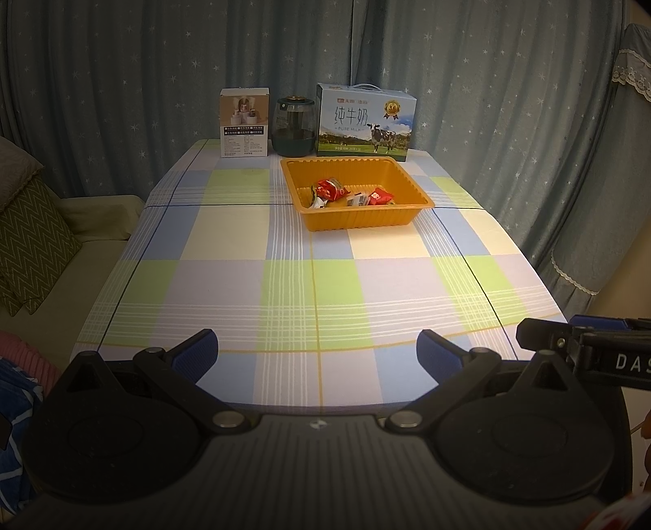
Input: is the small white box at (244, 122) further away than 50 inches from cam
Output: nope
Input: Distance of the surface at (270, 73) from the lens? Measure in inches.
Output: 34.4
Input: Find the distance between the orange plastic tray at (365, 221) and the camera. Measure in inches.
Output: 22.1
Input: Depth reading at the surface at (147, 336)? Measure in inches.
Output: 13.8
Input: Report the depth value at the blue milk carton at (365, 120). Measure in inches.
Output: 30.6
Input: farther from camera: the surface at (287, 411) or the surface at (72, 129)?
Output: surface at (72, 129)
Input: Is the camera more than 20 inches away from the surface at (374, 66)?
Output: yep
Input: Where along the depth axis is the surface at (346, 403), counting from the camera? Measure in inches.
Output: 12.4
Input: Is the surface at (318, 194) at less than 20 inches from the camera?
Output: nope
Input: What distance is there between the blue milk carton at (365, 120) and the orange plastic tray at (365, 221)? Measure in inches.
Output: 15.0
